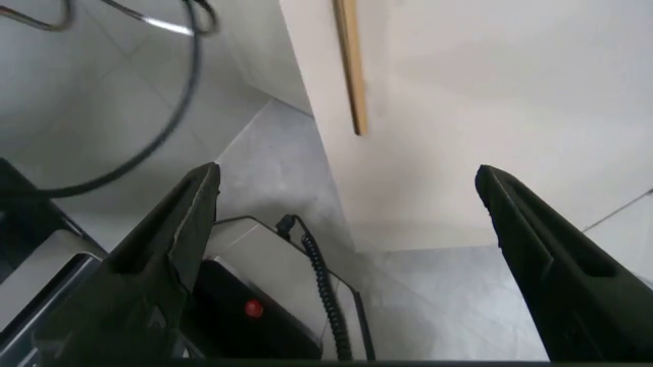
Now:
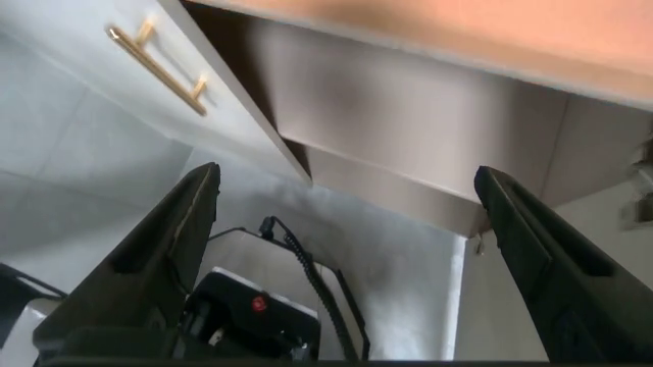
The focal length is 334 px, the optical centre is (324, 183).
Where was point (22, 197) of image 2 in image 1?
[98, 76]
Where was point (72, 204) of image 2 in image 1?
[136, 109]
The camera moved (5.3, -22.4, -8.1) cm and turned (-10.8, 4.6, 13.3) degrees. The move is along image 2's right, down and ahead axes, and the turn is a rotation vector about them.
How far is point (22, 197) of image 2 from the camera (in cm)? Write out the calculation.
Same point in image 1: (98, 76)
Lens distortion: small
Corrected for the turn = (98, 76) rotated by (10.8, -4.6, -13.3) degrees = (9, 60)
Disparity in y = 60 - 197 = -137 px
Pixels from centre = 60 - 183 = -123 px
Depth = (focal length * move down - pixels from centre * move ahead) / disparity = (334 * (-22.4) - (-123) * (-8.1)) / (-137) = (-7481.6 - 996.3) / (-137) = -8477.9 / (-137) = 61.9 cm
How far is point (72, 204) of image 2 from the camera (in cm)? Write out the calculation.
Same point in image 1: (136, 109)
Lens distortion: small
Corrected for the turn = (136, 109) rotated by (10.8, -4.6, -13.3) degrees = (67, 89)
Disparity in y = 89 - 204 = -115 px
Pixels from centre = 89 - 183 = -94 px
Depth = (focal length * move down - pixels from centre * move ahead) / disparity = (334 * (-22.4) - (-94) * (-8.1)) / (-115) = (-7481.6 - 761.4) / (-115) = -8243 / (-115) = 71.7 cm
